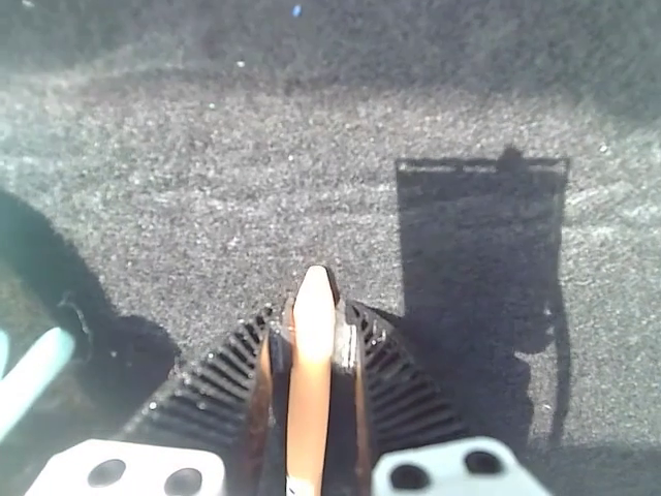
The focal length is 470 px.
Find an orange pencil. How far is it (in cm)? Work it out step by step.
Pixel: (312, 352)
Opposite edges: (291, 380), (331, 381)
Size in pixels = sqrt((331 - 291)^2 + (381 - 380)^2) = 40 px
Physical size: about 1.0 cm
Distance = focal length * physical size / size in pixels = 470 * 1.0 / 40 = 11.8 cm
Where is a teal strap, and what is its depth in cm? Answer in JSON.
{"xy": [31, 377], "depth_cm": 11.0}
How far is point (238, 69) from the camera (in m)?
0.093
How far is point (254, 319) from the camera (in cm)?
11.7
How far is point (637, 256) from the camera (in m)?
0.108
